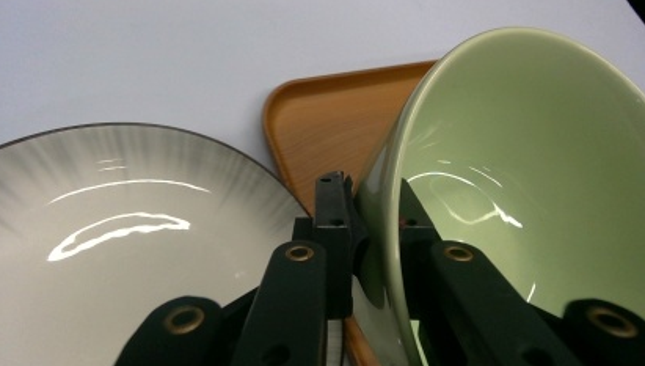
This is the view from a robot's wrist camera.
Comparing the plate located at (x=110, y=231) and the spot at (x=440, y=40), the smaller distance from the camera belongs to the plate located at (x=110, y=231).
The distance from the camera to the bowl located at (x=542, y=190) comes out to 17.3 centimeters.
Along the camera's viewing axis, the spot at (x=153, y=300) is 15.8 centimeters out.
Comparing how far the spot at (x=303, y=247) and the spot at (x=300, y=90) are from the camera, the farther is the spot at (x=300, y=90).
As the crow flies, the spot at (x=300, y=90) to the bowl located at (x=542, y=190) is 15.3 centimeters.
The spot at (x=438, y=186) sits 17.6 centimeters from the camera.
